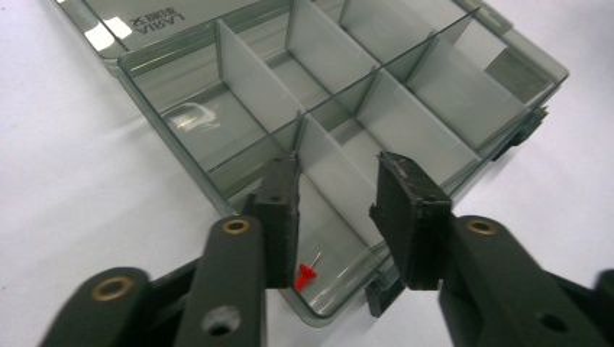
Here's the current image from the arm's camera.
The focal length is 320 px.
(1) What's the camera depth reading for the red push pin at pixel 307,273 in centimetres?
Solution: 14
